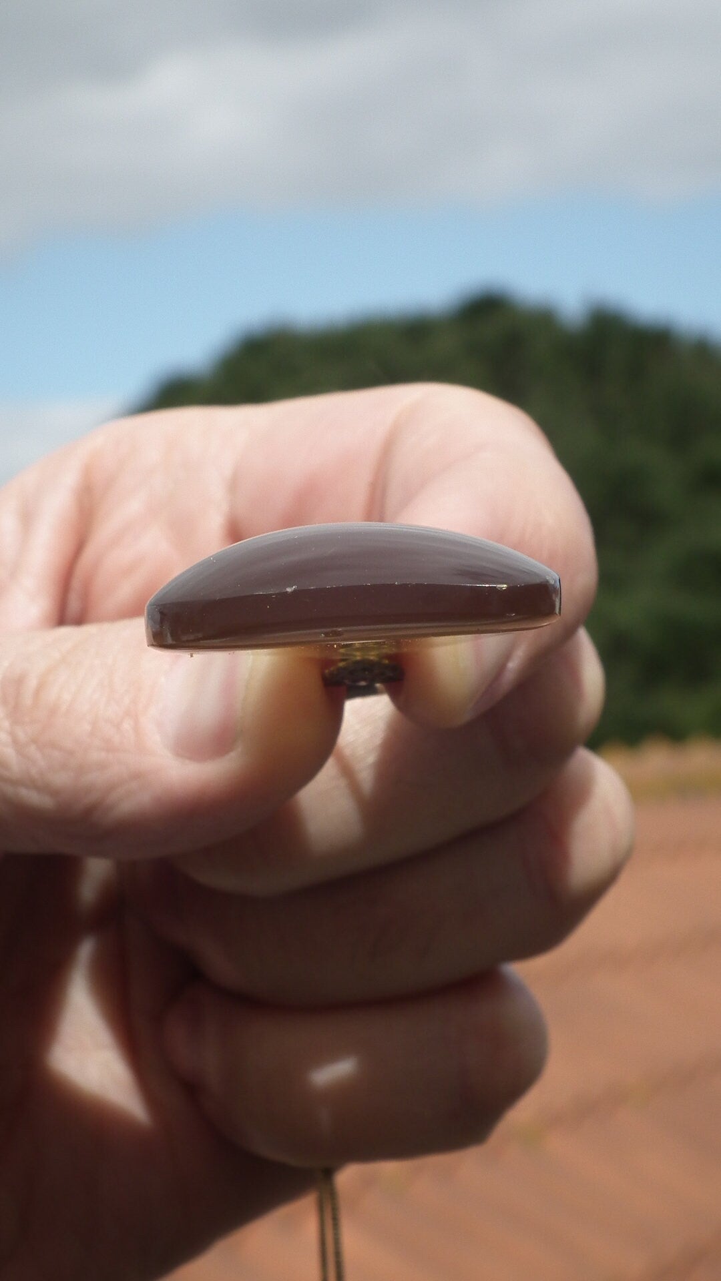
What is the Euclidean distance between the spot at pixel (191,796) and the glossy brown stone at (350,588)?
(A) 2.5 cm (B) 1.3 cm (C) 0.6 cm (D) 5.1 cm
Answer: D
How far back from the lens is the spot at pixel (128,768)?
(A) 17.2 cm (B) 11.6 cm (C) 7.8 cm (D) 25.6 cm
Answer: D
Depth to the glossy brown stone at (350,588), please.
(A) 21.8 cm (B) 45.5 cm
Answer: A
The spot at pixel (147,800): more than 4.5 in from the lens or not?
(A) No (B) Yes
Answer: B
